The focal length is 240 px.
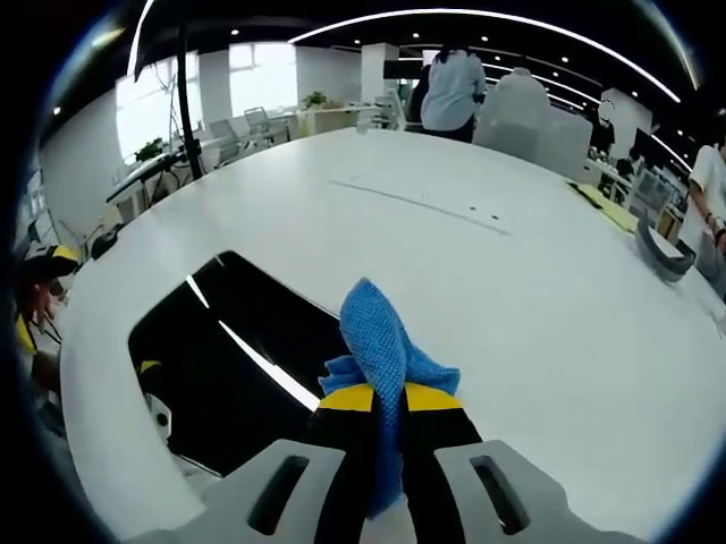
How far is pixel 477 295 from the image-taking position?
0.19 metres

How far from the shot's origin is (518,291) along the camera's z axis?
19.1 cm

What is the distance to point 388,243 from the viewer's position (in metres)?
0.24

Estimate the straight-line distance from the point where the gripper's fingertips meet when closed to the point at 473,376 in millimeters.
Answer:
53

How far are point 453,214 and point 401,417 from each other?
26.2 centimetres

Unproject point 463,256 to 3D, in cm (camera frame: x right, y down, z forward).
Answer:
(8.6, -2.0, 22.7)

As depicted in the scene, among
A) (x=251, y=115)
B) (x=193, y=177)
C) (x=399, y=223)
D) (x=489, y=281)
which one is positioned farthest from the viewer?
(x=251, y=115)

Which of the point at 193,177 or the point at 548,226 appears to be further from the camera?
the point at 193,177

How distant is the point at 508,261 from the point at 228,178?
58.2 cm

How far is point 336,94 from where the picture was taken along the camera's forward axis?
4537 millimetres

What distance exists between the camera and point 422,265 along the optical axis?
216mm

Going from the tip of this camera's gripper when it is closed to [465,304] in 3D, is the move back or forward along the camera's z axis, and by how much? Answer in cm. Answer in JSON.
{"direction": "forward", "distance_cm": 5.4}

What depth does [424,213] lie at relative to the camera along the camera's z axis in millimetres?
291

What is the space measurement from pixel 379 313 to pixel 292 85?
18.921ft

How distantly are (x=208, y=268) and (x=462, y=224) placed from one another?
294mm

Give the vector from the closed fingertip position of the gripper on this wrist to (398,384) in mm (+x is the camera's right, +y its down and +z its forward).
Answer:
(-2, -8, -31)

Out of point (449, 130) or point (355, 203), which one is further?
point (449, 130)

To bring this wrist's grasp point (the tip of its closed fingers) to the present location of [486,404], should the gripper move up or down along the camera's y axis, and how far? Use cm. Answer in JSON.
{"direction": "down", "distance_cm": 2.3}

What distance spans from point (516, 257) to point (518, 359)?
0.420 ft

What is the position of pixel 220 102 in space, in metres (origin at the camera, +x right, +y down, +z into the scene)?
(-2.899, -3.245, 2.825)

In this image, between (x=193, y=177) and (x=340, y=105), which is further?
(x=340, y=105)

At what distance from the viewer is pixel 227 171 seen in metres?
0.51

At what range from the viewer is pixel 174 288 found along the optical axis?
19.1cm

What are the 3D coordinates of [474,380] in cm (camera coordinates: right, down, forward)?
(6.3, 6.6, 13.4)

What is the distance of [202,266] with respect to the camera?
0.21 meters

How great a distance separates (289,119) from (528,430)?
475.1 centimetres

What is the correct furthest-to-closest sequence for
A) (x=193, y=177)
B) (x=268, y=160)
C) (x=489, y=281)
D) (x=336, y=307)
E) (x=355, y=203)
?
1. (x=193, y=177)
2. (x=268, y=160)
3. (x=355, y=203)
4. (x=489, y=281)
5. (x=336, y=307)
